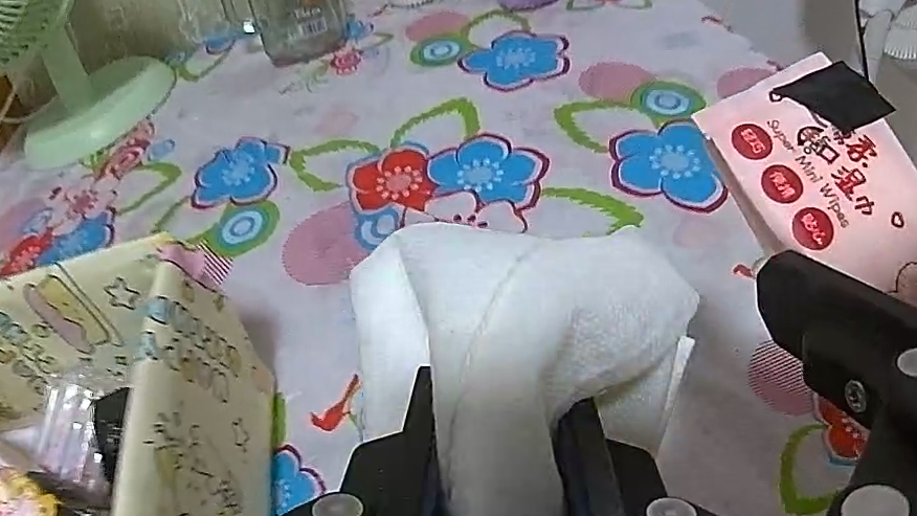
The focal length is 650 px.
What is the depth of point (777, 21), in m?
0.785
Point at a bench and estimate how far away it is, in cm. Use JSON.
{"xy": [322, 99], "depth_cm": 47.4}
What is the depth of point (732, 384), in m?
0.246
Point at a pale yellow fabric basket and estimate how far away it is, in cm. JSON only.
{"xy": [197, 330], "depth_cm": 20.6}
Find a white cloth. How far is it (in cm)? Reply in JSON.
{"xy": [521, 319], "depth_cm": 9.7}
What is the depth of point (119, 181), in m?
0.440
